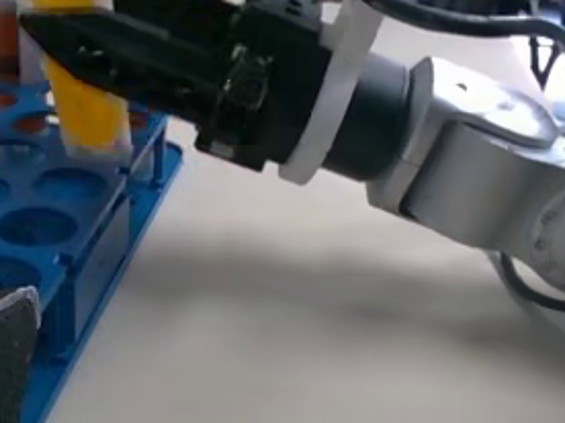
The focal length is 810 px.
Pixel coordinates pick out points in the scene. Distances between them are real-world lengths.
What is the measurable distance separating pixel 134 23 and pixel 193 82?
2.9cm

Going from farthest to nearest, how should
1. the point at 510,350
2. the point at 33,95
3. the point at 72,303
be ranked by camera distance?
the point at 33,95 → the point at 510,350 → the point at 72,303

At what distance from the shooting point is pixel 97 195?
0.305m

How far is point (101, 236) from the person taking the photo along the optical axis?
0.281 m

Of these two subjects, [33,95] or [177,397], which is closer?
[177,397]

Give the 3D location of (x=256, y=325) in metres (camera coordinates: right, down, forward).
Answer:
(-0.010, 0.044, 0.311)

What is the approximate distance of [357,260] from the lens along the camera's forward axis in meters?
0.363

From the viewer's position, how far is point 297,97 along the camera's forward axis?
29.1cm

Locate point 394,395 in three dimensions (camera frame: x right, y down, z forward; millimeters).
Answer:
(39, 65, 285)

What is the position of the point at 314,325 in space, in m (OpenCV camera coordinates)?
(0.012, 0.045, 0.316)

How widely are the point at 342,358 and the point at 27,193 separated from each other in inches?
5.13

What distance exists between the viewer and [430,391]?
0.289m

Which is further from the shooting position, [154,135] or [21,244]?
[154,135]

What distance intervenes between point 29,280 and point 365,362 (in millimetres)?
125

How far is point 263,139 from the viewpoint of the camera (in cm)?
30.0

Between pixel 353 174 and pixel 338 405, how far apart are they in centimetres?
9.1

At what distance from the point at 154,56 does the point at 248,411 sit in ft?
0.416

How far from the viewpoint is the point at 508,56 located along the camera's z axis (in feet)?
2.336

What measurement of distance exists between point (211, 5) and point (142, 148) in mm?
68

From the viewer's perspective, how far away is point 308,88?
11.38 inches

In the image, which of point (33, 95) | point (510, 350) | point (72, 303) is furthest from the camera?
point (33, 95)

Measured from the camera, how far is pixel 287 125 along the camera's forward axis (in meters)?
0.295
